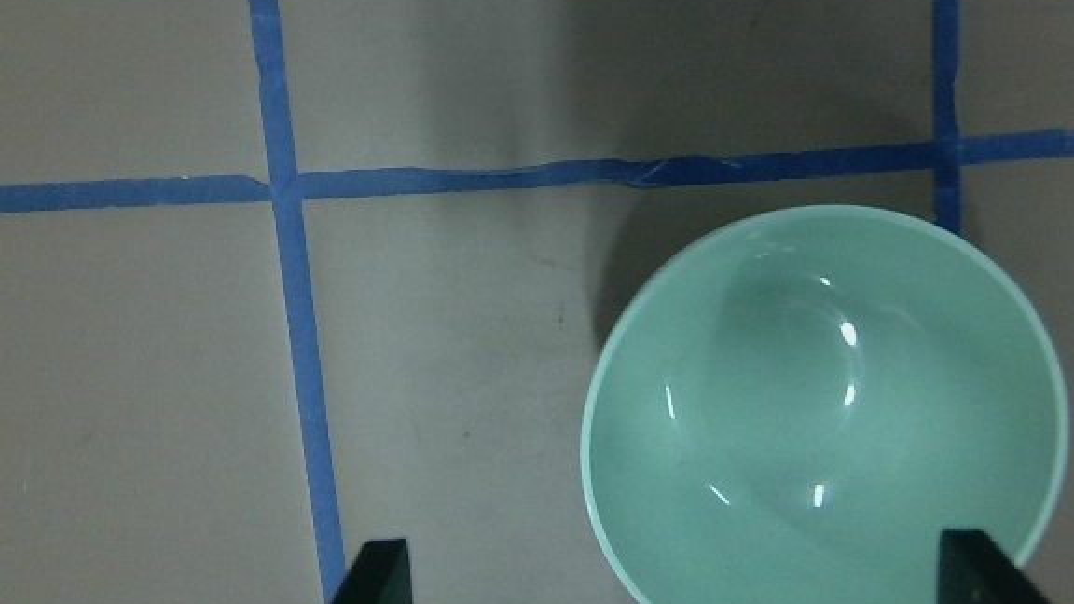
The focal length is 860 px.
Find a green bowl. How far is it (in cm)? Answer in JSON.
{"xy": [830, 388], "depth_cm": 32.6}
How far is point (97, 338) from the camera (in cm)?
31.6
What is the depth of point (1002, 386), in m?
0.282
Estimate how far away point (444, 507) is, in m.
0.335
